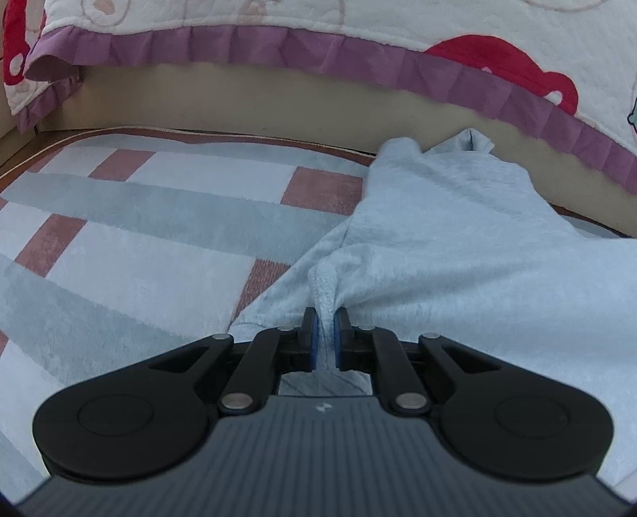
Point (514,233) and point (530,284): which is further from the camera? Reply in plain English. -> Of the pair point (514,233) and point (530,284), the one farther out is point (514,233).
what is distance of point (198,336) to the camera
Reply in plain English. -> Point (198,336) is at a depth of 0.160 m.
What distance is point (518,304) from the camera at? Reply in plain English. -> From the look of it, point (518,304) is 0.158 m from the camera.
Distance, point (438,179) to point (481,244)? Reply in plain English. -> Between point (438,179) and point (481,244), the distance is 0.080 m.
